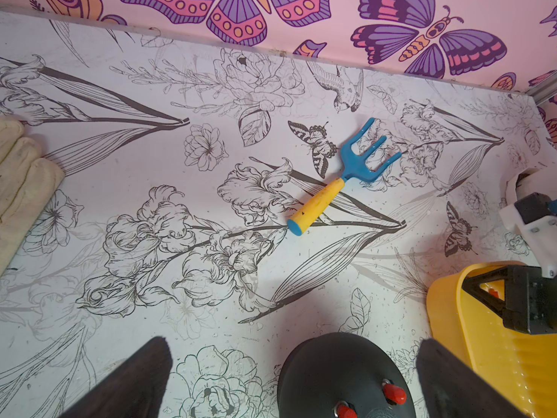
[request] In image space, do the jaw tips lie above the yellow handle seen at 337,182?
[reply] no
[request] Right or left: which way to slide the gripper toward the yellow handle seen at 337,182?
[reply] right
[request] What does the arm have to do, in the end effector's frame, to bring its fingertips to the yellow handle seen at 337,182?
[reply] right: 5.9 cm, down: 4.1 cm, forward: 27.1 cm
